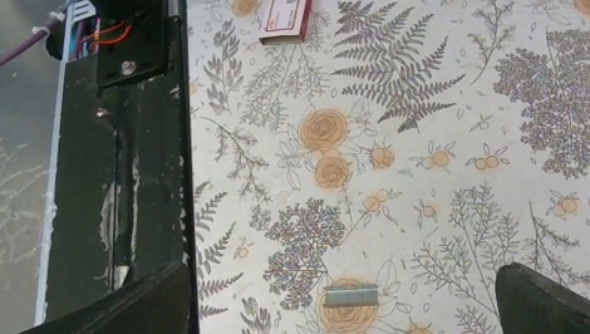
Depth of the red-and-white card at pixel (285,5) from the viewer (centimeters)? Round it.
Maybe 51 cm.
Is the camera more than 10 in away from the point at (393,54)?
yes
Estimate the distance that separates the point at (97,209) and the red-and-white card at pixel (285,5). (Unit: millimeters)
About 242 mm.
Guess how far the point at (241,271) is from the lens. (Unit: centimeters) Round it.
It's about 40 cm away.
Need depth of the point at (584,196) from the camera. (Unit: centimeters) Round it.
Somewhere near 35 cm.
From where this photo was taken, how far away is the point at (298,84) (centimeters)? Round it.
47 cm from the camera.
